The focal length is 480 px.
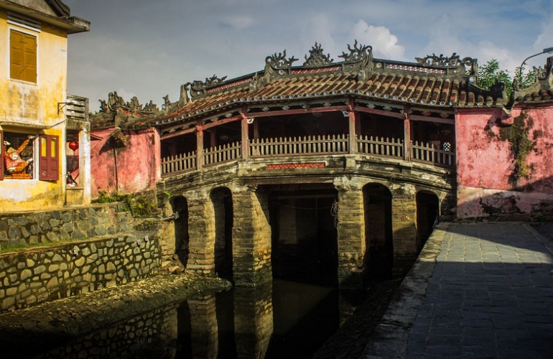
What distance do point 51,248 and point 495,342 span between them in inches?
408

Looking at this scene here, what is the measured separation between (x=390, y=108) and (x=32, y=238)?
10.7m

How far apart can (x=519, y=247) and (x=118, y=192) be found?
45.8 ft

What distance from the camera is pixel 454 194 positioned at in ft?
45.5

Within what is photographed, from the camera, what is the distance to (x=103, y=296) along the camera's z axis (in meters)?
12.5

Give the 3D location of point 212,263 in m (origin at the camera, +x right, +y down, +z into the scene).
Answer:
(-2.23, 2.93, 16.67)

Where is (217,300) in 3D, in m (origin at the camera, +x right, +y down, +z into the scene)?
(-1.87, 3.83, 15.05)

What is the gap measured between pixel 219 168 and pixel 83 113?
15.2 feet

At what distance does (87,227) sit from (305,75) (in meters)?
9.43

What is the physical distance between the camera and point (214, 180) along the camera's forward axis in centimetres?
1623

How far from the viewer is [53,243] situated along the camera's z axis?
12328mm

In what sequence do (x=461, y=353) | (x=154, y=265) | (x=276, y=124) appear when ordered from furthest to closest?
1. (x=276, y=124)
2. (x=154, y=265)
3. (x=461, y=353)

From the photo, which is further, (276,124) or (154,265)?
(276,124)

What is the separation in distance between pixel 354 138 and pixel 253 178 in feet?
11.4

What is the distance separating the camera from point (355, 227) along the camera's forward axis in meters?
14.5

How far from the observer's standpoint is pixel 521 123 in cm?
1347

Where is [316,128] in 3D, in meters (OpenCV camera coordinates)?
(1.54, -1.99, 18.41)

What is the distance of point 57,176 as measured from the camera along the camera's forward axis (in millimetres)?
14062

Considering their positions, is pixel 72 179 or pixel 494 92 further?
pixel 72 179

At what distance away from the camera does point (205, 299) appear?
14977 mm

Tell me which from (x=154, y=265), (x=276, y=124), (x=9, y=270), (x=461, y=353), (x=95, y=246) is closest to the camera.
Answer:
(x=461, y=353)

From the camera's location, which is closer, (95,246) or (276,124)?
(95,246)

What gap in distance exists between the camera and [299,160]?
50.0ft
